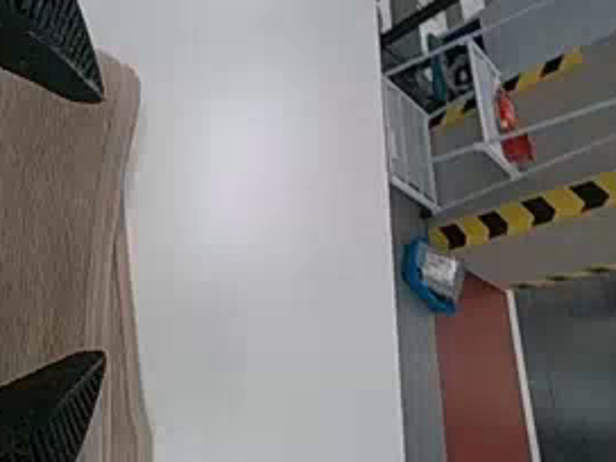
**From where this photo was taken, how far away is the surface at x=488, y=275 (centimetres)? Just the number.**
256.4

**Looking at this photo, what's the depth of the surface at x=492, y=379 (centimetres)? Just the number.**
238.2

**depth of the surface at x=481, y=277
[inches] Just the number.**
101.9

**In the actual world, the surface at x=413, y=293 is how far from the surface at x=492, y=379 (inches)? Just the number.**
27.9

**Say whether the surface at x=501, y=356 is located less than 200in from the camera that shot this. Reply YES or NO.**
YES

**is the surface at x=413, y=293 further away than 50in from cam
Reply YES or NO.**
YES

